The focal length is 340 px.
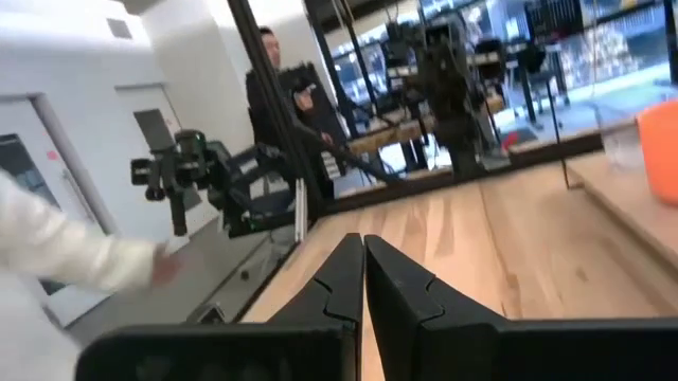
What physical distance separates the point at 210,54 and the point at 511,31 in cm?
342.7

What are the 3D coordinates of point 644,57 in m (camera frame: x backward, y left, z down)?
(-3.670, -3.294, -1.405)

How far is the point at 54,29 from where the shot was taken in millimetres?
3133

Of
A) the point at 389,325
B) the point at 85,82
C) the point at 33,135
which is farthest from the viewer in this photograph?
the point at 85,82

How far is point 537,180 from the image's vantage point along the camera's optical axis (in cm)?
63.2

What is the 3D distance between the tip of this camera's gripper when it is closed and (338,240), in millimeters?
577

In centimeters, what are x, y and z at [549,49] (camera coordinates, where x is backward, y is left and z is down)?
(-387.0, -239.6, -157.9)

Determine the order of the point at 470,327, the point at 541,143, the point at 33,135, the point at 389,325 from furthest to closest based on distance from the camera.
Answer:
the point at 33,135 → the point at 541,143 → the point at 389,325 → the point at 470,327

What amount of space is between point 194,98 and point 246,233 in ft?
11.915

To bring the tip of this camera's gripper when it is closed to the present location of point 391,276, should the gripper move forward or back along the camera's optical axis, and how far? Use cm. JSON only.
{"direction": "back", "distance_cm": 3.1}

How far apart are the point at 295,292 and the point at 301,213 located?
0.864 feet

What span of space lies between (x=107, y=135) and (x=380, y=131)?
2.894 metres

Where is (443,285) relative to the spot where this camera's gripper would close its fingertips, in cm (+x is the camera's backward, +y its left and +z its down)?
(3.6, -1.2, 0.2)

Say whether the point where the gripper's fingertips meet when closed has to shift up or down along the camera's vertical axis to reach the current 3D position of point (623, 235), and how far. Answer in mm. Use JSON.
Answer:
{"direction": "down", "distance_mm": 36}

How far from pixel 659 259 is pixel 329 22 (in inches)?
176.57

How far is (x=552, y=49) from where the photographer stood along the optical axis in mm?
3860

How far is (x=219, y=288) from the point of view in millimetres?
2795

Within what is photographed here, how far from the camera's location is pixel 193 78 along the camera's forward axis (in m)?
3.987

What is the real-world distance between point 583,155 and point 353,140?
4.550ft

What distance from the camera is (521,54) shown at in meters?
3.945

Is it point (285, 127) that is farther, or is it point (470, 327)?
point (285, 127)

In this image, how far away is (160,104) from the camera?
400.2 cm

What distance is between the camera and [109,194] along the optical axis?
325.3cm

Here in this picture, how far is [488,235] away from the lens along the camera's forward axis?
0.500 metres

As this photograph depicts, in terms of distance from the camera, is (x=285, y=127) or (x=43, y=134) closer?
(x=285, y=127)

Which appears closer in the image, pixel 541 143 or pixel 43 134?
pixel 541 143

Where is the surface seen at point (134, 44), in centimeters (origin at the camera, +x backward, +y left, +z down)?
(-382.1, 227.2, -160.5)
